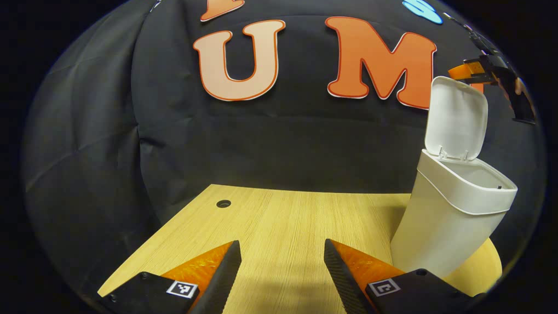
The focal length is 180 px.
From the camera, how far is the spot at pixel (375, 197)?
Answer:
57.8 cm
From the camera, how far is the spot at pixel (241, 142)?
Answer:
56.1 cm
From the camera, how far is the spot at pixel (190, 105)?
Answer:
51.4 cm
From the camera, how far is the spot at pixel (361, 279)?
Answer:
6.9 cm
From the camera, how far is the spot at pixel (403, 243)?
Answer:
28.6 cm
From the camera, how far is the spot at pixel (310, 203)?
Answer:
57.8 cm
Say the depth of the spot at pixel (250, 267).
Answer:
31.4 cm
